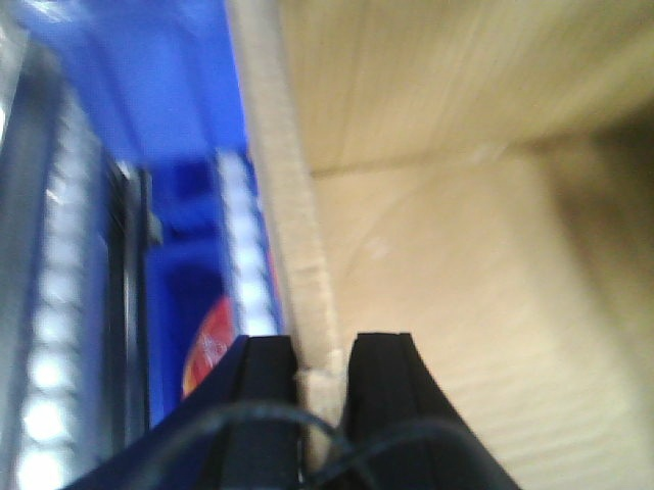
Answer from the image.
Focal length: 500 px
Identify whichever of pixel column 30, row 420 and pixel column 597, row 417 lies farther from the camera. Answer in a sentence. Answer: Pixel column 30, row 420 is more distant.
Tell me the distance between the camera and pixel column 257, row 18. Report lengths in m. Answer in a sentence. Answer: I'd estimate 0.135 m.
Give the 3D distance separating pixel column 608, row 421 and pixel column 394, row 153. Report lengths in m. Tell me briefly. Answer: Just about 0.194 m.
Would you say pixel column 608, row 421 or pixel column 528, row 25 is farther from the camera? Answer in a sentence. Answer: Pixel column 608, row 421 lies farther out.
Which is farther away in this picture, pixel column 341, row 23 or pixel column 394, row 153? Answer in a sentence. Answer: Pixel column 394, row 153 is the farther one.
Any idea how far pixel column 528, row 25 is from pixel column 30, row 420? Report lengths in m. Tell me briefly. Answer: Around 0.396 m, point to point.
How far is pixel column 341, row 23 to pixel column 257, row 18? Report lengths in m. Tell me briefly. Answer: Around 0.101 m.
